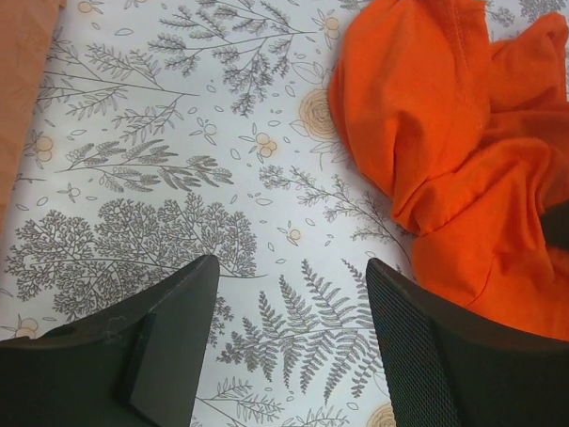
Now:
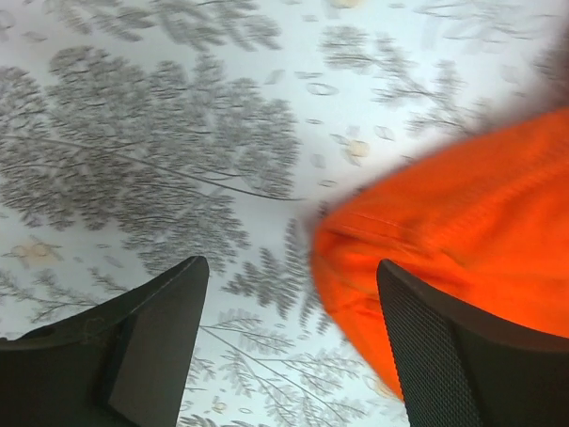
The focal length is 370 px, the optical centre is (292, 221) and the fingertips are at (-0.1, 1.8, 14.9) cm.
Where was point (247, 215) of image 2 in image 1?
[228, 293]
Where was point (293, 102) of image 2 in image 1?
[246, 212]
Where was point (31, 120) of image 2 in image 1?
[82, 247]
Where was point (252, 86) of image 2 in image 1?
[220, 206]
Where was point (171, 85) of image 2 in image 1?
[171, 213]
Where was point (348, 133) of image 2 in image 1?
[286, 225]
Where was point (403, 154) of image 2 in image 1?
[326, 233]
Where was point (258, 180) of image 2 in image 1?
[232, 266]
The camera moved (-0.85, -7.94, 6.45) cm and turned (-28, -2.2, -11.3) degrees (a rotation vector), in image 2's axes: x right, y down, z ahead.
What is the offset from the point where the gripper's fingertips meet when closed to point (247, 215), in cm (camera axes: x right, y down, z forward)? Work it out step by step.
In image 1: (228, 293)
Lens distortion: small
Corrected for the turn = (228, 293) rotated by (28, 2.2, 11.3) degrees = (246, 96)
Parallax in y = 96 - 215 = -119 px
Pixels from centre = 96 - 221 = -125 px
Depth = (focal length * move down - pixels from centre * move ahead) / parallax = (370 * (-7.94) - (-125) * 6.45) / (-119) = (-2937.8 - (-806.25)) / (-119) = -2131.55 / (-119) = 17.9 cm
Right of the camera = (x - centre x) * depth / focal length = (247 - 292) * 17.9 / 370 = -2.2 cm
Down from the camera = (y - centre y) * depth / focal length = (215 - 221) * 17.9 / 370 = -0.3 cm
Offset = (right, down, depth) - fingertips = (-2.2, -0.3, 17.9) - (-0.1, 1.8, 14.9) = (-2.1, -2.1, 3.0) cm
Between the fingers? no
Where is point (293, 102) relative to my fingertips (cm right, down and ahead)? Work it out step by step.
In image 1: (246, 212)
Lens distortion: small
Corrected for the turn = (246, 212) rotated by (28, 2.2, 11.3) degrees = (278, 5)
Parallax in y = 5 - 102 = -97 px
Pixels from centre = 5 - 221 = -216 px
Depth = (focal length * move down - pixels from centre * move ahead) / parallax = (370 * (-7.94) - (-216) * 6.45) / (-97) = (-2937.8 - (-1393.2)) / (-97) = -1544.6 / (-97) = 15.9 cm
Right of the camera = (x - centre x) * depth / focal length = (293 - 292) * 15.9 / 370 = 0.0 cm
Down from the camera = (y - centre y) * depth / focal length = (102 - 221) * 15.9 / 370 = -5.1 cm
Offset = (right, down, depth) - fingertips = (0.0, -5.1, 15.9) - (-0.1, 1.8, 14.9) = (0.1, -6.9, 1.0) cm
Between the fingers? no
